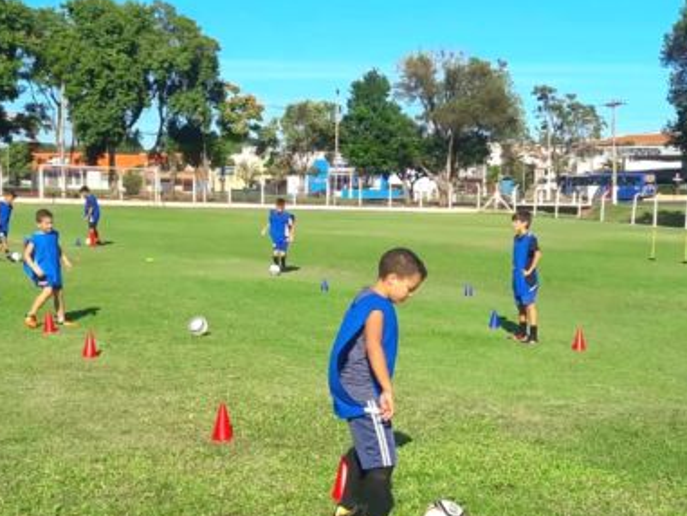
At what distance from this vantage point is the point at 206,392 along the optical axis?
9.78m

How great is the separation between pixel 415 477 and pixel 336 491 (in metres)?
0.87

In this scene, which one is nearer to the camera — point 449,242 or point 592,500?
point 592,500

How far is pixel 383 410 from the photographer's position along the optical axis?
18.7 feet

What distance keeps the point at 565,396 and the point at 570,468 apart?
9.25 ft

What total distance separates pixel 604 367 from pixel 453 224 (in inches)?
1677

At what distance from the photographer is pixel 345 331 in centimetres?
581

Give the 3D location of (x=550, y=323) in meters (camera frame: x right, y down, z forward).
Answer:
(3.34, 1.07, 16.04)

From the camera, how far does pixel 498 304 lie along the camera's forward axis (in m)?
18.7

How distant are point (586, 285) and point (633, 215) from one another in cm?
3963

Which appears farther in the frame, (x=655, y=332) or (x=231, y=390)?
(x=655, y=332)

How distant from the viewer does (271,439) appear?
797 centimetres

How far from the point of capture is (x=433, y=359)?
12063 mm

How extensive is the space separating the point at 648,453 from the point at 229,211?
194 ft

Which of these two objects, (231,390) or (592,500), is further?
(231,390)

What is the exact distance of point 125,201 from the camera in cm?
7882

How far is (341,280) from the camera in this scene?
22.1 m

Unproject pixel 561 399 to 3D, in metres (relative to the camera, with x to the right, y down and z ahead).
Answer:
(2.20, 1.44, 10.04)

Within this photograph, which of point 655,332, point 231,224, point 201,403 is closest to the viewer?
point 201,403

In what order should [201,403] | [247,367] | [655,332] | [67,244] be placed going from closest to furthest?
[201,403]
[247,367]
[655,332]
[67,244]

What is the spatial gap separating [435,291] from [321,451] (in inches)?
511

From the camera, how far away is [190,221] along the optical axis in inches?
1972

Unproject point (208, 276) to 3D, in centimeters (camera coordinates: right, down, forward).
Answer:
(-304, 43, 2180)
